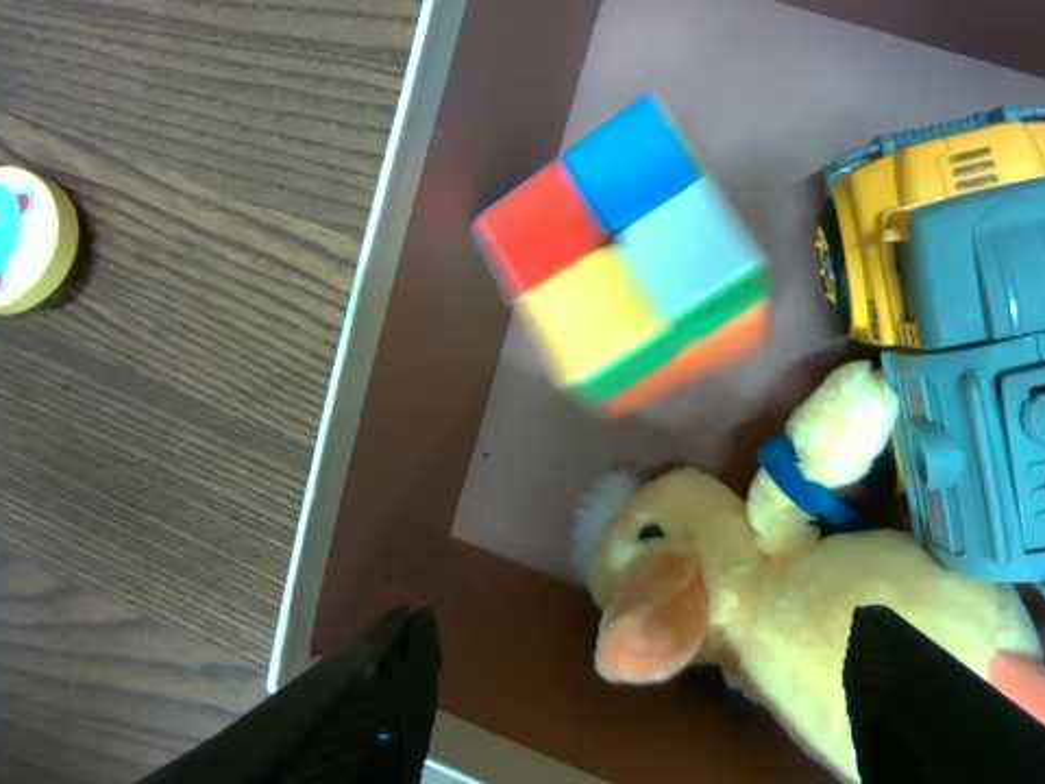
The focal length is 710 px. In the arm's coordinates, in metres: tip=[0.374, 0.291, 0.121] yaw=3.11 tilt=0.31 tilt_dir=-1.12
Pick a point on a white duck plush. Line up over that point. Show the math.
White duck plush: pixel (719, 584)
Going straight down, the gripper lands at: (690, 438)
Gap right in the picture ≈ 0.012 m
Gap up in the picture ≈ -0.024 m
Picture right, in the arm's axes = (cos(yaw), sin(yaw)) = (cos(3.11), sin(3.11)) = (-1.000, 0.032)
Picture up, in the arm's axes = (-sin(yaw), cos(yaw)) = (-0.032, -1.000)
Move = gap right × picture right + gap up × picture up = 0.012 × (-1.000, 0.032) + (-0.024) × (-0.032, -1.000) = (-0.011, 0.024) m
New position = tip + move = (0.374, 0.291) + (-0.011, 0.024) = (0.363, 0.315) m
Distance to move = √((-0.011)² + 0.024²) = 0.026 m
Lined up to begin with (within 0.02 m)? 0.026 ≥ 0.02, so no
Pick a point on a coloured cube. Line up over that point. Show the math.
Coloured cube: pixel (619, 247)
Going straight down, the gripper lands at: (690, 438)
Gap right in the picture ≈ -0.013 m
Gap up in the picture ≈ 0.056 m
Picture right, in the arm's axes = (cos(yaw), sin(yaw)) = (cos(3.11), sin(3.11)) = (-1.000, 0.032)
Picture up, in the arm's axes = (-sin(yaw), cos(yaw)) = (-0.032, -1.000)
Move = gap right × picture right + gap up × picture up = -0.013 × (-1.000, 0.032) + 0.056 × (-0.032, -1.000) = (0.011, -0.056) m
New position = tip + move = (0.374, 0.291) + (0.011, -0.056) = (0.385, 0.235) m
Distance to move = √(0.011² + (-0.056)²) = 0.057 m
Lined up to begin with (within 0.02 m)? 0.057 ≥ 0.02, so no
